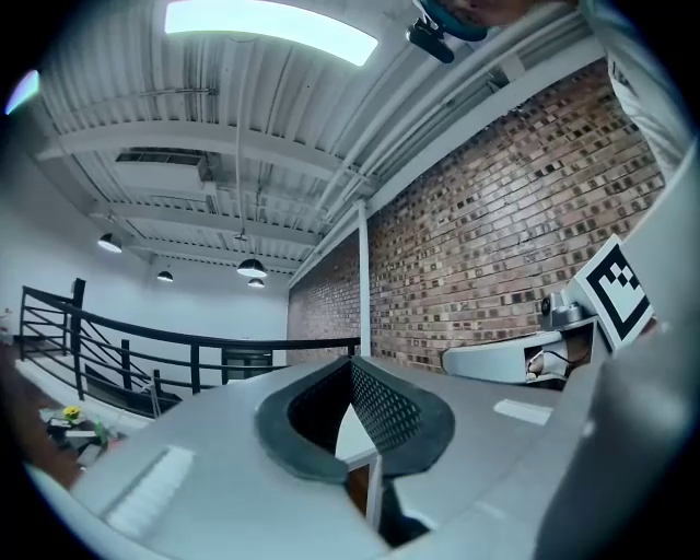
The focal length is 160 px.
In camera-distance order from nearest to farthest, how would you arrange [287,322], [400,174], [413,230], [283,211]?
[413,230] < [400,174] < [283,211] < [287,322]

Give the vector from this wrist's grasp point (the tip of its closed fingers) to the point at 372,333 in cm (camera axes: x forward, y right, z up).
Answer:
(154.9, 21.2, -54.4)

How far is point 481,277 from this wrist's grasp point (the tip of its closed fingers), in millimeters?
1057

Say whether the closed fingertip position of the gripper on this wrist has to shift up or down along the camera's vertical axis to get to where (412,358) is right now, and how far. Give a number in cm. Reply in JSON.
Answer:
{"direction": "down", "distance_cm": 59.8}

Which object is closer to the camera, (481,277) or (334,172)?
(481,277)

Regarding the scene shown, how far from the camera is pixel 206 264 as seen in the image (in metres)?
4.756

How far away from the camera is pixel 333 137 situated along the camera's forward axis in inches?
60.31

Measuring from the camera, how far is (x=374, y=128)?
3.588ft

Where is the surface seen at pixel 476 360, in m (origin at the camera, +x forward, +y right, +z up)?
(0.096, 0.091, -0.062)

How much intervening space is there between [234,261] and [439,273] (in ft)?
17.008

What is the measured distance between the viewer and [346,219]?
2.244m

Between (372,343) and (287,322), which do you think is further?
(287,322)

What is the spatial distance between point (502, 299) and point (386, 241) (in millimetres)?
1163

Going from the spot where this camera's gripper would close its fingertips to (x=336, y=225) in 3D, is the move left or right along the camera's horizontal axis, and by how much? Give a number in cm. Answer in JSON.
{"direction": "left", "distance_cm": 23.6}

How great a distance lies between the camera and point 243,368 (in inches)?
45.16

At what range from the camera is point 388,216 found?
1.682 m

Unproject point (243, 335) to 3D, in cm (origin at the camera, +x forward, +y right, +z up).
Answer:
(498.9, -374.4, -207.7)

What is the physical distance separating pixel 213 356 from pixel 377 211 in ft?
22.312

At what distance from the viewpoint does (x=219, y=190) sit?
1.700m

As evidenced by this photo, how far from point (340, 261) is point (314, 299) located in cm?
134.1

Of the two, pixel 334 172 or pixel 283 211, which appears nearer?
pixel 334 172

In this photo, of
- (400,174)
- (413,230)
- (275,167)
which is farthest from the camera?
(275,167)

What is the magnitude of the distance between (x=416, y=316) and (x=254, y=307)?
5.788 m

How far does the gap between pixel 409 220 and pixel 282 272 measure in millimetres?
5661

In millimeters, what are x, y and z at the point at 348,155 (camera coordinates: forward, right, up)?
(1385, -27, 1149)

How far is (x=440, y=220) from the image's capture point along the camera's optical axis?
113.3 cm

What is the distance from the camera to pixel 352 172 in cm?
153.2
